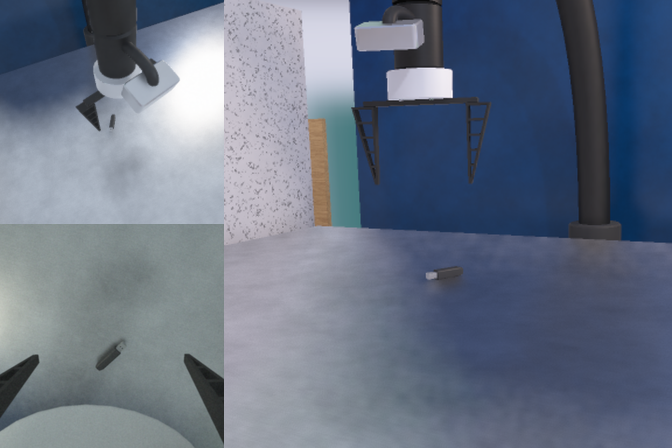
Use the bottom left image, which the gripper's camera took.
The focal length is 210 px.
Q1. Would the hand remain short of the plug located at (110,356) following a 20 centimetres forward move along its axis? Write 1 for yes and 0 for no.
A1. 0

